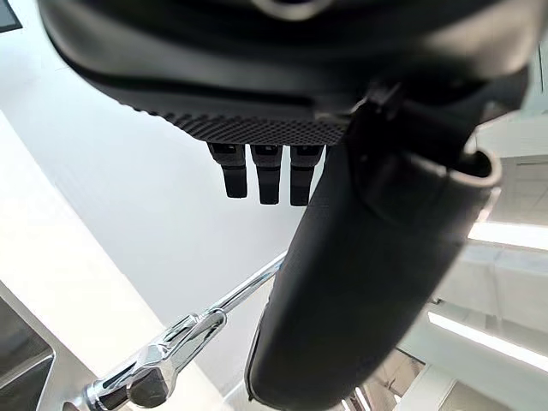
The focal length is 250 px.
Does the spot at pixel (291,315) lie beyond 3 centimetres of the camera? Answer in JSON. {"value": true}
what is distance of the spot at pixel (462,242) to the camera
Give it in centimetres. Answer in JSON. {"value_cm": 5.1}
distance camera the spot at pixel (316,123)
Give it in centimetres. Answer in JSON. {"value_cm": 6.9}
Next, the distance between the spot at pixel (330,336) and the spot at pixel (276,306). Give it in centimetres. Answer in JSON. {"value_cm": 1.7}
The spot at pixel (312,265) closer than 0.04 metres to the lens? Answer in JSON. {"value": false}
